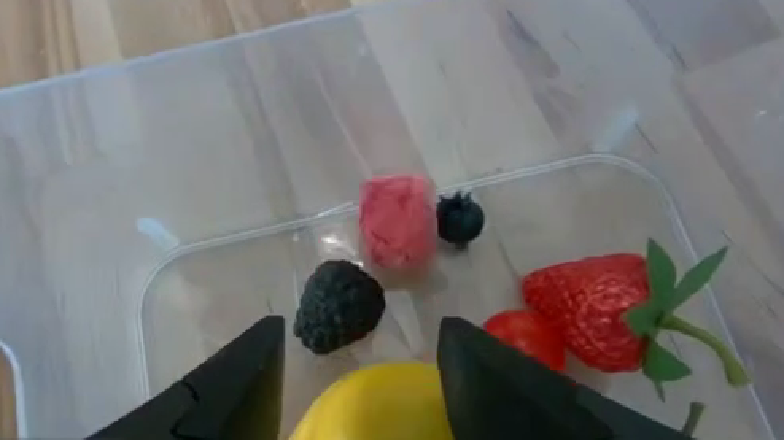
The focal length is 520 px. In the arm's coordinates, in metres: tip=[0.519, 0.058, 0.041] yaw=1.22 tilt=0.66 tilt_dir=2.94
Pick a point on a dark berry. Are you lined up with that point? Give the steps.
Dark berry: pixel (337, 304)
Spot straight below the gripper: (376, 362)
Offset right in the picture ~ -0.009 m
Offset up in the picture ~ 0.014 m
Picture right, in the arm's axes = (cos(yaw), sin(yaw)) = (cos(1.22), sin(1.22)) = (0.344, 0.939)
Picture up, in the arm's axes = (-sin(yaw), cos(yaw)) = (-0.939, 0.344)
Move = offset right * picture right + offset up * picture up = -0.009 * (0.344, 0.939) + 0.014 * (-0.939, 0.344) = (-0.016, -0.004) m
Target = tip + move = (0.519, 0.058) + (-0.016, -0.004) = (0.503, 0.054) m
Length of the move = sqrt((-0.016)**2 + (-0.004)**2) = 0.016 m
Lined up (within 0.02 m)? 0.016 < 0.02, so yes
